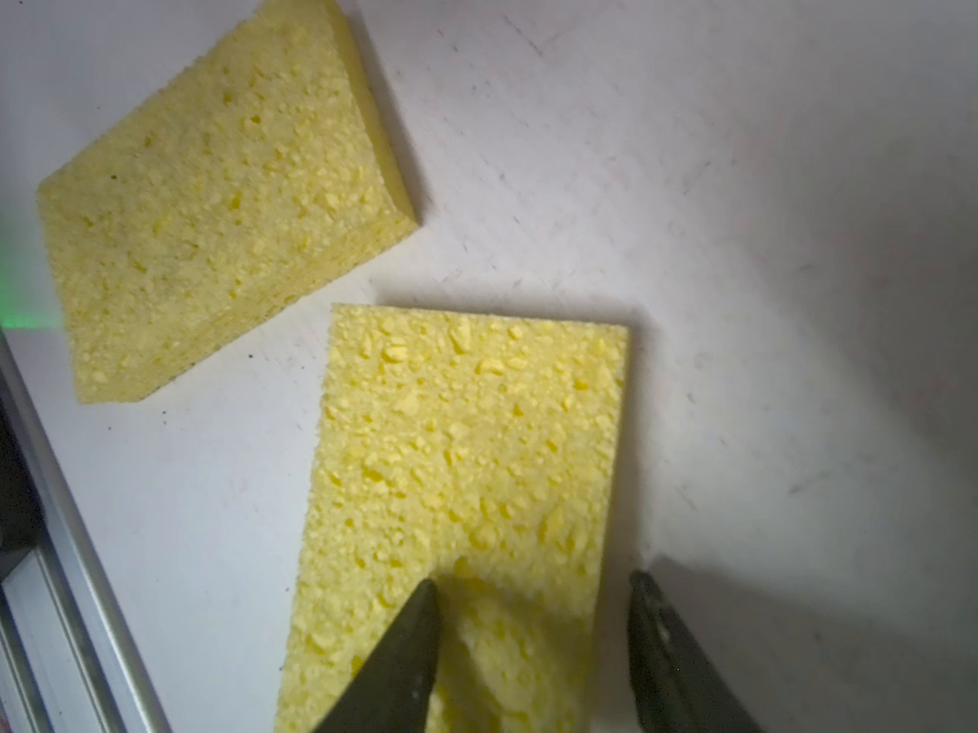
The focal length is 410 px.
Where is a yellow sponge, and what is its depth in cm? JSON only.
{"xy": [237, 194], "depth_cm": 11.8}
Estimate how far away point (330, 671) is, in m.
0.09
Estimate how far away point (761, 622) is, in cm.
9.0
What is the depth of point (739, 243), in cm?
9.6
